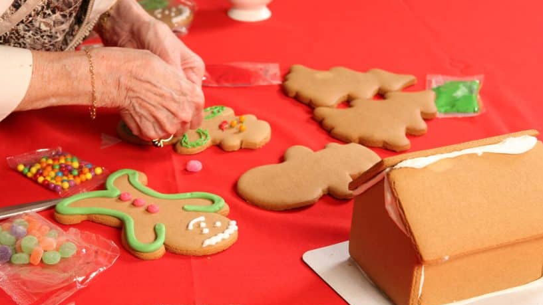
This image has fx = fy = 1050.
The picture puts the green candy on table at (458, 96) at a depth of 38 inches.
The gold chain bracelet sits 34 inches from the camera.
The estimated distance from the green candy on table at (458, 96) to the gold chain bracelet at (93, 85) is 13 inches.
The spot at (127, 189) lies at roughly 33 inches from the camera.
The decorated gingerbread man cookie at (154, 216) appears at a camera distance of 31 inches.
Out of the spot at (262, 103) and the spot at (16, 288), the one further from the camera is the spot at (262, 103).
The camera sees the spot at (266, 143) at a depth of 36 inches.
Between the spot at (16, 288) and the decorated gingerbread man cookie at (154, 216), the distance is 5 inches.
